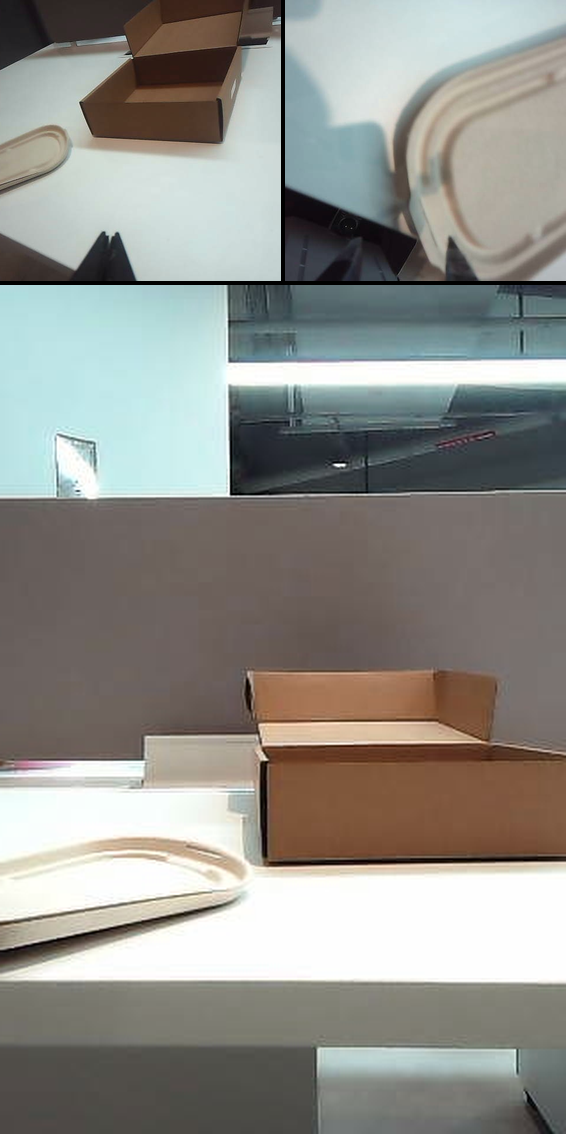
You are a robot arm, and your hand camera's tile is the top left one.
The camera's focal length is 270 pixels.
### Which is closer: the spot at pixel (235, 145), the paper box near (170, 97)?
The spot at pixel (235, 145), it seems.

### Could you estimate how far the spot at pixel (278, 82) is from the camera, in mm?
442 mm from the camera.

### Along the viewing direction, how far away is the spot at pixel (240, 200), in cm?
About 26.6 cm.

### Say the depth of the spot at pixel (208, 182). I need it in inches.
Approximately 11.6 in.

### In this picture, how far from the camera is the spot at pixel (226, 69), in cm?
Roughly 47.6 cm.

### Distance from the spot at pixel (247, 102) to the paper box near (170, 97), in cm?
The distance is about 13.1 cm.

